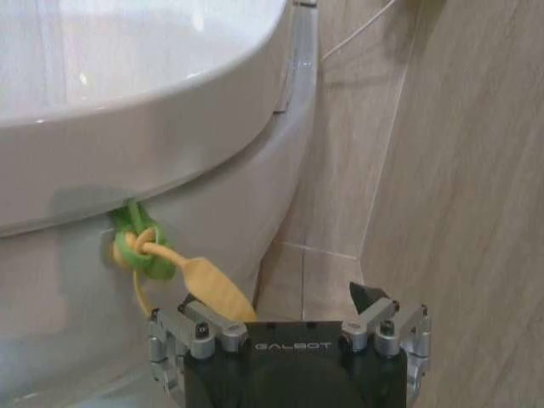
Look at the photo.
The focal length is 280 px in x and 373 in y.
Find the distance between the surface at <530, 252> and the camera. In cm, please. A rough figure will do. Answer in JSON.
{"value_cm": 32}
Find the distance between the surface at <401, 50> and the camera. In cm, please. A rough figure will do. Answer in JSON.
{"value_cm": 66}
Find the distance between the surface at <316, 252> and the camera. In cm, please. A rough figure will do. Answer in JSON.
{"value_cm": 81}
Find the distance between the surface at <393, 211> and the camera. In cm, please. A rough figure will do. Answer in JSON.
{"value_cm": 73}
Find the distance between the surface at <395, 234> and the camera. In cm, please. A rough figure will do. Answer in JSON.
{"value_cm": 70}
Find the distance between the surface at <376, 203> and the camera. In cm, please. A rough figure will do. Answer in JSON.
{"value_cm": 75}
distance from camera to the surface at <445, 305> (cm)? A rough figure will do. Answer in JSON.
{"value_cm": 47}
